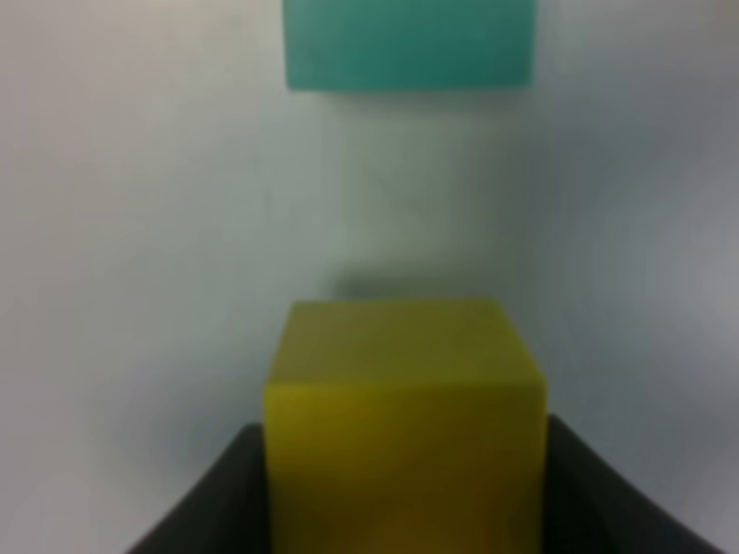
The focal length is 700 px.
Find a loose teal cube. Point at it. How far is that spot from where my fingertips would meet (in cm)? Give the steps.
Where the fingertips would meet: at (386, 453), depth ≈ 12.0 cm
Loose teal cube: at (411, 45), depth ≈ 13.8 cm
Forward = object depth - fingertip depth = 13.8 - 12.0 = 1.8 cm
Right of the fingertips ≈ 0.5 cm
Down from the fingertips ≈ -7.5 cm
Distance = sqrt(forward^2 + right^2 + down^2) = sqrt(1.8^2 + 0.5^2 + (-7.5)^2) = 7.7 cm
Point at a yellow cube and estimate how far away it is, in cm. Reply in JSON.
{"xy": [403, 368], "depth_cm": 10.9}
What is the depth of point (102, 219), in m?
0.155
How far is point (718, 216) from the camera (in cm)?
16.3
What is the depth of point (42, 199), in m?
0.153
